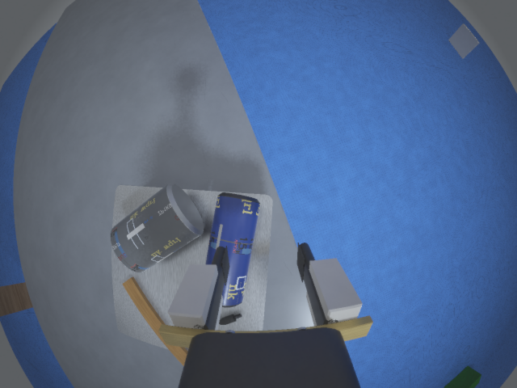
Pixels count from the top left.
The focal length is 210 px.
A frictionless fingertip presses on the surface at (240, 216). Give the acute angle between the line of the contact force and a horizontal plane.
71°
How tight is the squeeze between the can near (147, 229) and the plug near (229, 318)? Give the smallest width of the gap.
11.5 centimetres
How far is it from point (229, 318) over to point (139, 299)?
14.6 centimetres
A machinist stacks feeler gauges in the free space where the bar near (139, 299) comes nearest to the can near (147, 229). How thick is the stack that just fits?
4.7 centimetres
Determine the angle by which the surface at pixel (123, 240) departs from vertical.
86°
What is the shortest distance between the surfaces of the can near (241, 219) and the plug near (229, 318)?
2.7 centimetres
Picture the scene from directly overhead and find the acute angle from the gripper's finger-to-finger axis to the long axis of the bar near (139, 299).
57°
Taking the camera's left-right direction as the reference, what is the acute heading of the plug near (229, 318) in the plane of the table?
26°
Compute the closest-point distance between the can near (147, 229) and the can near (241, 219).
1.0 centimetres
